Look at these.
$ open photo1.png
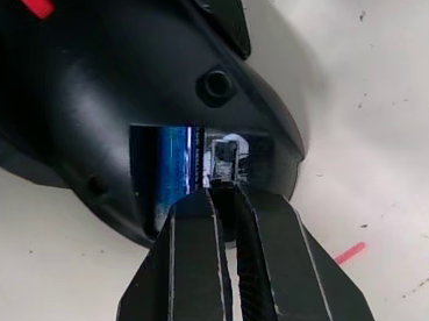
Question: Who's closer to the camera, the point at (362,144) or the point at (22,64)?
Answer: The point at (22,64).

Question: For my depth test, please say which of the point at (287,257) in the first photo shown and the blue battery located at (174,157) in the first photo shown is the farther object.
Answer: The blue battery located at (174,157) in the first photo shown.

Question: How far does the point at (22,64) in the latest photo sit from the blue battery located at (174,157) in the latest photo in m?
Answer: 0.046m.

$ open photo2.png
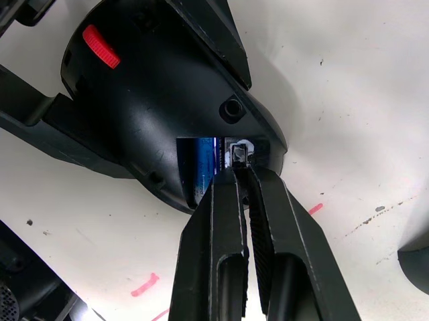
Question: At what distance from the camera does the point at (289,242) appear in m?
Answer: 0.061m.

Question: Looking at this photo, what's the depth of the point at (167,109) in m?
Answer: 0.097m.

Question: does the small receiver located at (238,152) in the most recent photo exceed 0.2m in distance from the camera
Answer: No.

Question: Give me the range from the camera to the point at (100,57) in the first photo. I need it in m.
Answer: 0.111m.

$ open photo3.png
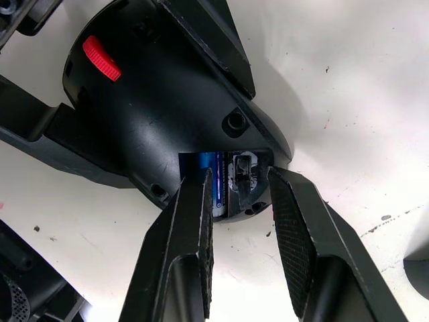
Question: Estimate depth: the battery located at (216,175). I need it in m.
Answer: 0.109m.

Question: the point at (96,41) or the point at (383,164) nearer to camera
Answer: The point at (96,41).

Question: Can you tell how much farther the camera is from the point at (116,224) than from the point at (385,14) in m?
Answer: 0.039m.

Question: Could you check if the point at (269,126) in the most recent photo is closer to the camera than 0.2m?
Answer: Yes.

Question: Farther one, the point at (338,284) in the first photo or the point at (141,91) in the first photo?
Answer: The point at (141,91) in the first photo.

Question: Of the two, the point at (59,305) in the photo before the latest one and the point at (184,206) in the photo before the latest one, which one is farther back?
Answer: The point at (59,305) in the photo before the latest one.

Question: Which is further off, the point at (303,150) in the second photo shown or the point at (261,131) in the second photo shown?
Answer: The point at (303,150) in the second photo shown.

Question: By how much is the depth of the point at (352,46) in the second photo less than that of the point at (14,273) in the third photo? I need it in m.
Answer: 0.141m.

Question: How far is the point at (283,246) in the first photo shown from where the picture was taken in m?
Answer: 0.072m.

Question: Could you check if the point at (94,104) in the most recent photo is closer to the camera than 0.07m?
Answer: No.

